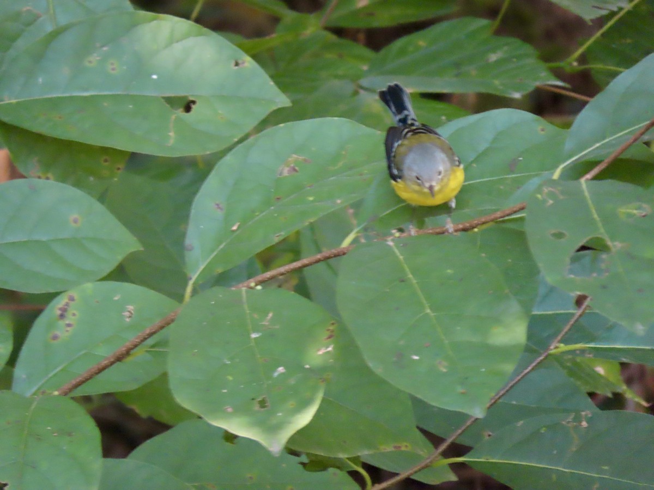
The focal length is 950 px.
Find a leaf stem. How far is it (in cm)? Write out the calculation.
Pixel: (564, 92)
Opposite edges: (537, 85), (592, 99)
Apparent size = √((592 − 537)² + (99 − 85)²) = 57 px
Real size ≈ 4.7 cm
Distance = focal length × real size / apparent size = 950 × 4.7 / 57 = 78.3 cm
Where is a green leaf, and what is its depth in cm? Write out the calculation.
Pixel: (484, 166)
Opposite edges: (359, 222), (559, 128)
Apparent size = √((559 − 359)² + (222 − 128)²) = 221 px
Real size ≈ 12.6 cm
Distance = focal length × real size / apparent size = 950 × 12.6 / 221 = 54.2 cm
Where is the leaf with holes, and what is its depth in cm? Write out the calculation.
Pixel: (278, 189)
Opposite edges: (186, 246), (374, 130)
Apparent size = √((374 − 186)² + (246 − 130)²) = 221 px
Real size ≈ 12.1 cm
Distance = focal length × real size / apparent size = 950 × 12.1 / 221 = 52.0 cm
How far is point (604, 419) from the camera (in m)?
0.535
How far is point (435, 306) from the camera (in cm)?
44.8
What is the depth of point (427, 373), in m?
0.421
